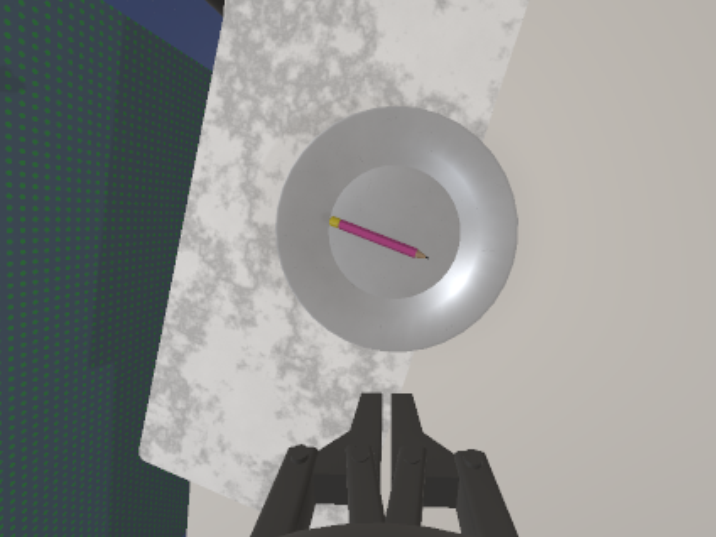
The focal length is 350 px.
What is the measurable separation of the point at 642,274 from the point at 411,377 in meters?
0.248

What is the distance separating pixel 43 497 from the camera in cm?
61.3

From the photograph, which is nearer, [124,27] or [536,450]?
[536,450]

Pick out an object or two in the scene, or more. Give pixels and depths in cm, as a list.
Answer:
- pencil (375, 237): 36.0 cm
- plate (407, 203): 35.7 cm

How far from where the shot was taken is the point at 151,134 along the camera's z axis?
688 mm

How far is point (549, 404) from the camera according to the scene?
35.4cm

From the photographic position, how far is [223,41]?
0.386 metres

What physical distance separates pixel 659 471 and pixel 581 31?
0.429m

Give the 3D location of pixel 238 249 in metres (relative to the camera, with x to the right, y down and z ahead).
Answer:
(-0.134, -0.022, 0.413)

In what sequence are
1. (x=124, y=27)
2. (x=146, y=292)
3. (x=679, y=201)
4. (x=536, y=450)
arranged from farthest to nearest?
1. (x=146, y=292)
2. (x=124, y=27)
3. (x=536, y=450)
4. (x=679, y=201)

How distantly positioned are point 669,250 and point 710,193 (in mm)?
59

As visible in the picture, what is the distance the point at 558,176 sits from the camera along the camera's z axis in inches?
12.78

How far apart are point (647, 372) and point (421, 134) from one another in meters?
0.318

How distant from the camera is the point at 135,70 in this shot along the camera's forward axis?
0.635 m

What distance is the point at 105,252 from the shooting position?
642 mm

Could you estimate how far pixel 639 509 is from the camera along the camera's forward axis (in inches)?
13.61

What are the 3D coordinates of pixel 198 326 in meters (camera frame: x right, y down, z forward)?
(-0.189, 0.070, 0.440)

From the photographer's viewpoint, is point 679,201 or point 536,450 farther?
point 536,450
